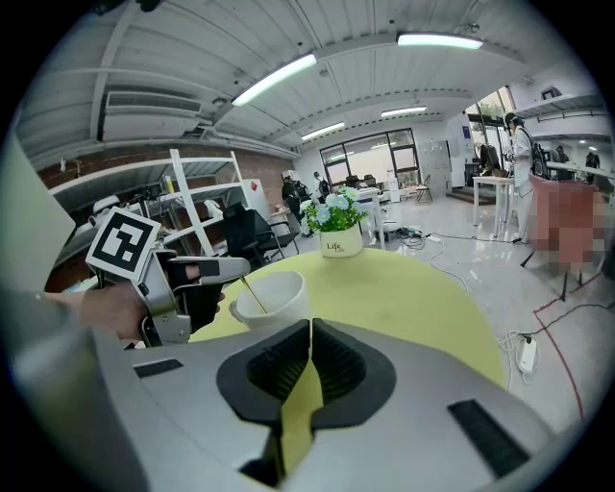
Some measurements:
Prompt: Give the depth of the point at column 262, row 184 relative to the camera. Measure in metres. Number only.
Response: 3.77

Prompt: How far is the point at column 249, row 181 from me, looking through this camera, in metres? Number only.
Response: 2.45

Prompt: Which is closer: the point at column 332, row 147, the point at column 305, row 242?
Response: point at column 305, row 242

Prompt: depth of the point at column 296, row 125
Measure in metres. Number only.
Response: 3.31

